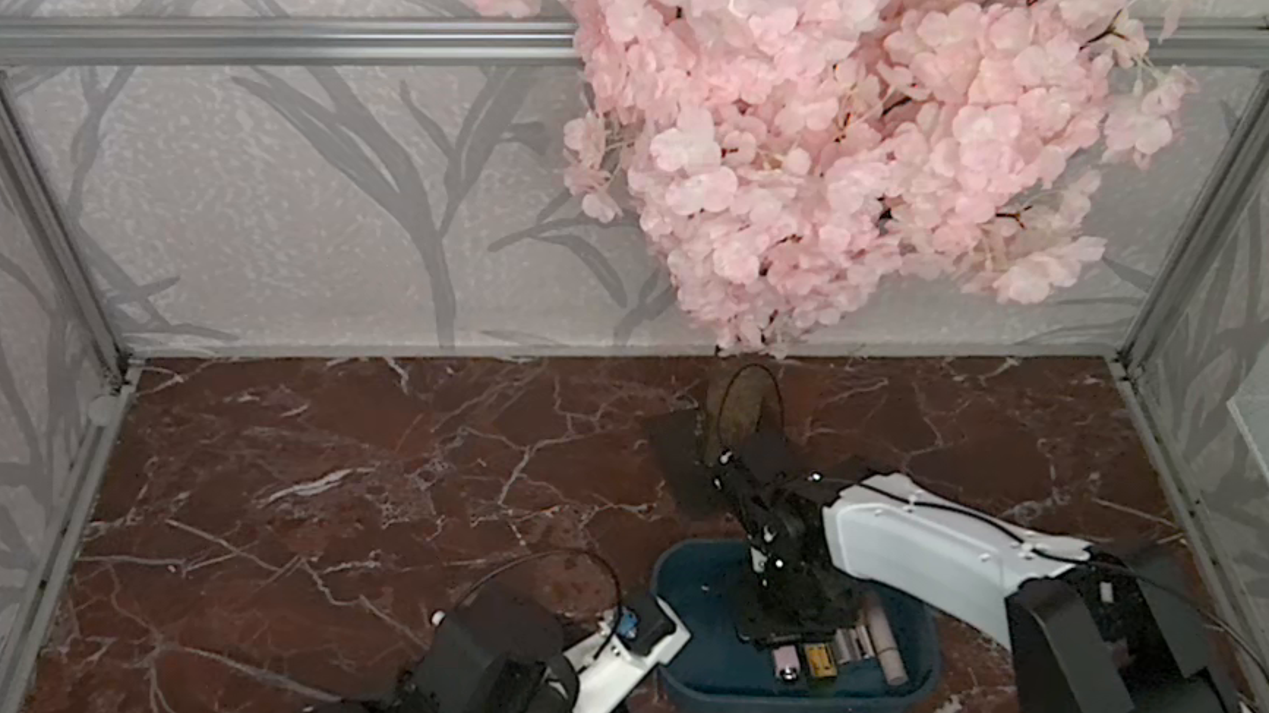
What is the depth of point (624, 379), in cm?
121.4
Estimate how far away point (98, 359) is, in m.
1.239
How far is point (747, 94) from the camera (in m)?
0.724
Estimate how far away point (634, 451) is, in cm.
114.7
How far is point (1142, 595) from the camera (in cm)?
55.9
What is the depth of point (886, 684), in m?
0.963
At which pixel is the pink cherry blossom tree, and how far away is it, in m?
(851, 49), 0.618 m
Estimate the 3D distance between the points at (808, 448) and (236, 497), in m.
0.600
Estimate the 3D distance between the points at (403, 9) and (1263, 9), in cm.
77.1
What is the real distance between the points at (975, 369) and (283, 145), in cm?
78.7
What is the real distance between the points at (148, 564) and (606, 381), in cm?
51.7
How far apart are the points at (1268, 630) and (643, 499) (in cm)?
62.7
